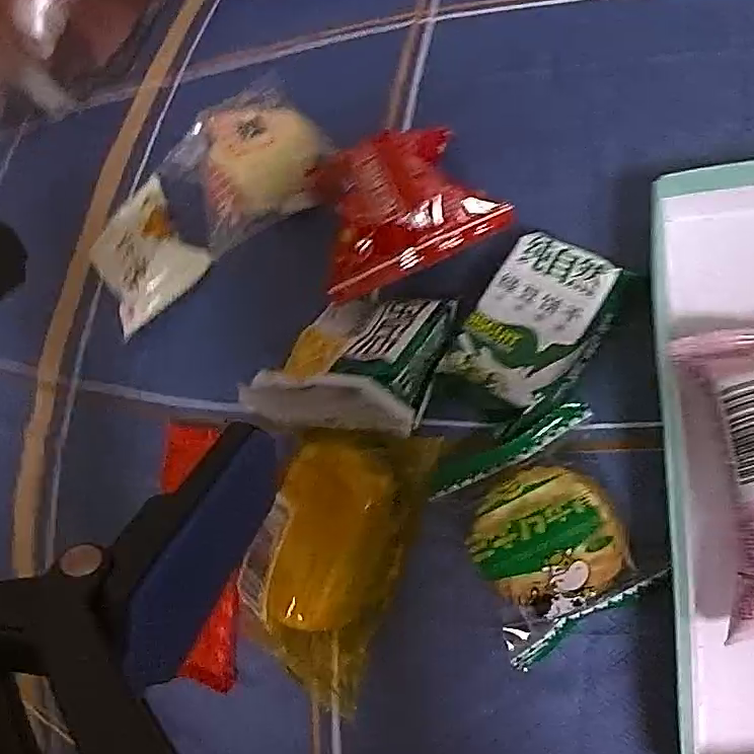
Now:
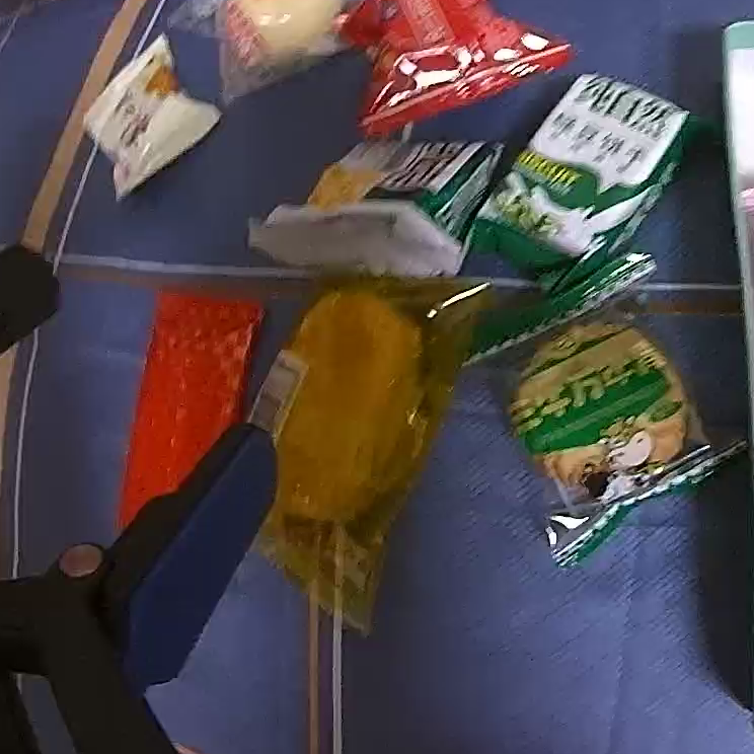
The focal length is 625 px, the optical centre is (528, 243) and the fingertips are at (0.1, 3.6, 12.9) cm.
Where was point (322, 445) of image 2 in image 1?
[311, 571]
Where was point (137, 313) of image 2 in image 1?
[149, 441]
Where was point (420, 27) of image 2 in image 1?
[374, 200]
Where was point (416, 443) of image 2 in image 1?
[390, 568]
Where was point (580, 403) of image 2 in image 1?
[526, 537]
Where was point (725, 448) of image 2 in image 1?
[653, 572]
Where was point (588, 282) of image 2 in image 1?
[532, 430]
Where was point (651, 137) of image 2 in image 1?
[585, 295]
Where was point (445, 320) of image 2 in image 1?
[408, 468]
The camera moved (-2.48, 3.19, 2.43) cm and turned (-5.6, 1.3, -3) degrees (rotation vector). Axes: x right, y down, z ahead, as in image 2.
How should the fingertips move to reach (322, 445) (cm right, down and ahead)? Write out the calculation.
Match in image 1: (311, 571)
Lens distortion: too large to triangulate
Estimated depth ≈ 16.7 cm
Right of the camera ≈ -6.0 cm
Down from the camera ≈ 5.8 cm
From the fingertips = (right, down, depth) - fingertips = (-6.0, 5.8, 16.7) - (0.1, 3.6, 12.9) = (-6.1, 2.2, 3.8) cm
Between the fingers? no
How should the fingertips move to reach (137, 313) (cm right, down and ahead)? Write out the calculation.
Match in image 1: (149, 441)
Lens distortion: too large to triangulate
Estimated depth ≈ 24.3 cm
Right of the camera ≈ -17.8 cm
Down from the camera ≈ 3.2 cm
From the fingertips = (right, down, depth) - fingertips = (-17.8, 3.2, 24.3) - (0.1, 3.6, 12.9) = (-17.9, -0.4, 11.4) cm
Between the fingers? no
